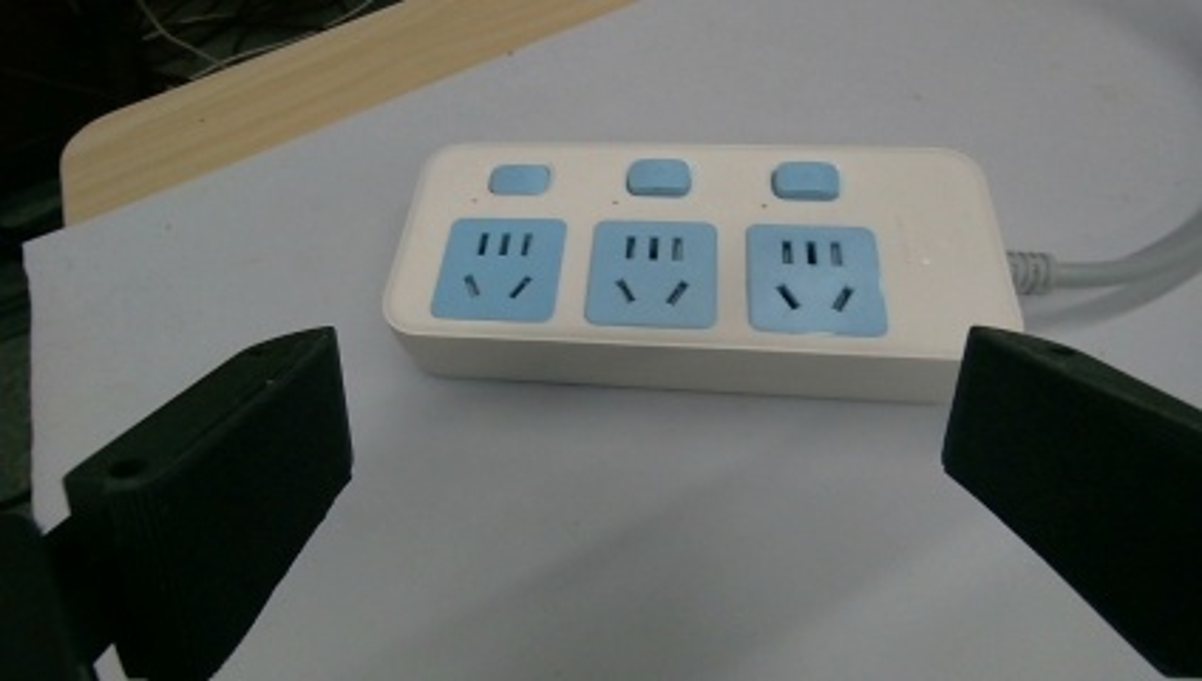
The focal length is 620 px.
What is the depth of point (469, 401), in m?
0.184
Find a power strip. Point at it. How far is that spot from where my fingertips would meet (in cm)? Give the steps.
Where the fingertips would meet: at (656, 351), depth ≈ 11.2 cm
Power strip: at (778, 270), depth ≈ 16.2 cm
Forward = object depth - fingertip depth = 16.2 - 11.2 = 5.0 cm
Right of the fingertips ≈ 3.6 cm
Down from the fingertips ≈ -2.0 cm
Total distance = √(forward² + right² + down²) = √(5.0² + 3.6² + (-2.0)²) = 6.5 cm
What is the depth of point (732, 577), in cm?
15.4
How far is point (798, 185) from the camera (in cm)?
17.2
